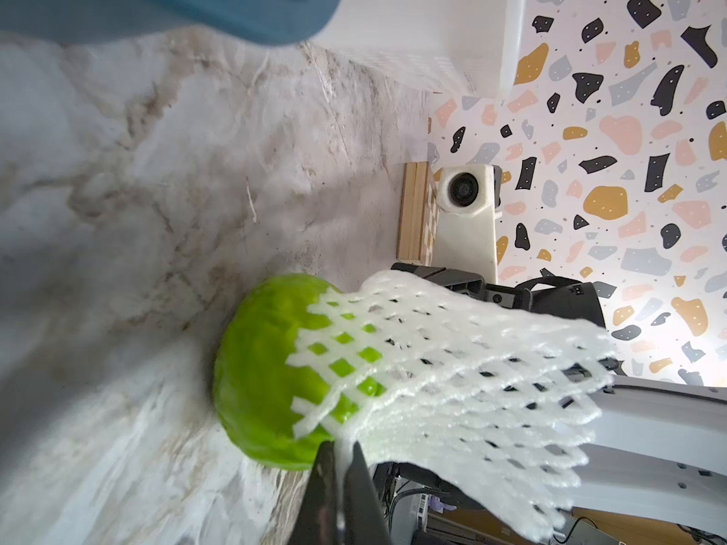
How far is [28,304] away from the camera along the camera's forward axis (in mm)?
69

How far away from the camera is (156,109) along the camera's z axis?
0.316 feet

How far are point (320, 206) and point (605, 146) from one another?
1.837 ft

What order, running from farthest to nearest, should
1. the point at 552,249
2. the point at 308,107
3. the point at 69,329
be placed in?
the point at 552,249 > the point at 308,107 > the point at 69,329

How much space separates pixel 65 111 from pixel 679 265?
2.535ft

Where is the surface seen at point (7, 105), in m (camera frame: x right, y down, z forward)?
(-0.080, -0.035, 0.065)

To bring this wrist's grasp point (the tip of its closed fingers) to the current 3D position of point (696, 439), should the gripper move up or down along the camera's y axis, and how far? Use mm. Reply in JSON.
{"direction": "down", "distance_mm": 76}

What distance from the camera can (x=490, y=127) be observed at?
1.880ft

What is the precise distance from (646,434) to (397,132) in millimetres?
362

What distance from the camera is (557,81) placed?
1.736 ft

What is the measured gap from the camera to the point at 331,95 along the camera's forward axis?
20.9 cm

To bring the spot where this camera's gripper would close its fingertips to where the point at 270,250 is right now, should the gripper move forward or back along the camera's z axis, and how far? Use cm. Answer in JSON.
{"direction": "forward", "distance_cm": 6.1}

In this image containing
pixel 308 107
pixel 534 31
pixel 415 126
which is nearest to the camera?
pixel 308 107

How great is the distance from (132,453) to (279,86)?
0.159 metres

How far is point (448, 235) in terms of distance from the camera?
0.769ft

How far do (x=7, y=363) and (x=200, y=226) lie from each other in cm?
6.4

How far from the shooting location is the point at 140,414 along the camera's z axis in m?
0.095

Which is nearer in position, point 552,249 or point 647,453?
point 647,453

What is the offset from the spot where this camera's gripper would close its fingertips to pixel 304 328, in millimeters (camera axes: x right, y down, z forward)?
(-15, -35, 12)

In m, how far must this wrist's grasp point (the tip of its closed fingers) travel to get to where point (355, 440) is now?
0.010

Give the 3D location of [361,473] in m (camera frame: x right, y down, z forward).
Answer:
(-0.001, 0.048, 0.077)

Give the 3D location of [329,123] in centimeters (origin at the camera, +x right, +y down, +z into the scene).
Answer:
(-2.4, -9.3, 20.8)

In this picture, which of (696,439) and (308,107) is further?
(696,439)

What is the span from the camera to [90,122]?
0.079 metres

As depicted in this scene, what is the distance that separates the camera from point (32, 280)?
0.226ft

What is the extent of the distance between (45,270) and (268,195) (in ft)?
0.305

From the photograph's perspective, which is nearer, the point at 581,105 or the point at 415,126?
the point at 415,126
